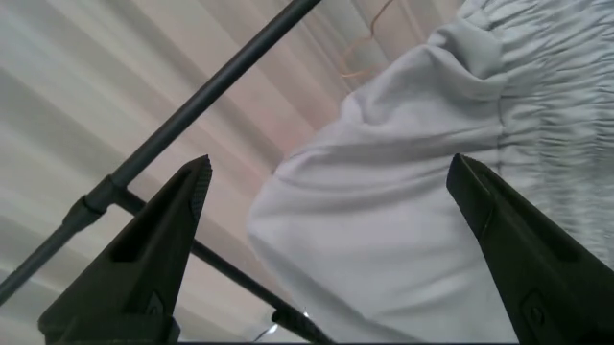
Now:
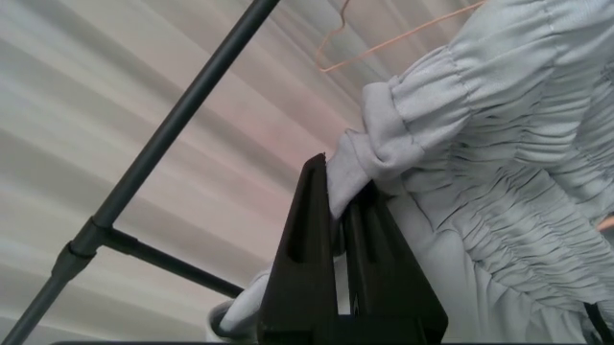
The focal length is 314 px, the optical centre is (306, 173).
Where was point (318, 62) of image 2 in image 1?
[339, 68]
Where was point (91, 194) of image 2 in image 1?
[100, 160]
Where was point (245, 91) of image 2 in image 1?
[264, 85]
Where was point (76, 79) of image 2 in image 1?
[105, 47]
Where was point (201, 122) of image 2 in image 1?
[218, 109]
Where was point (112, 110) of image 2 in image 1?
[134, 83]
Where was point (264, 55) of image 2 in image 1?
[288, 53]
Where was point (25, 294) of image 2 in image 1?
[20, 248]
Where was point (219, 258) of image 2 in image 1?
[212, 243]
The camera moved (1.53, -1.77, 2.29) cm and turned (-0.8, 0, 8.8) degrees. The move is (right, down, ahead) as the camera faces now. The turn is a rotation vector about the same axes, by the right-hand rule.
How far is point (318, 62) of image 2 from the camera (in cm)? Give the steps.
In image 1: (339, 68)
Lens distortion: small
Without the rotation = (339, 68) rotated by (0.8, 0, -8.8) degrees = (322, 59)
Disparity in x = 322 - 318 = 4 px, too small to triangulate
Estimated depth ≈ 114.9 cm
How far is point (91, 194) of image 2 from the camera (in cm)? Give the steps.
In image 1: (100, 160)
Lens distortion: small
Without the rotation = (100, 160) rotated by (0.8, 0, -8.8) degrees = (100, 187)
Disparity in x = 100 - 91 = 9 px, too small to triangulate
Estimated depth ≈ 102.1 cm
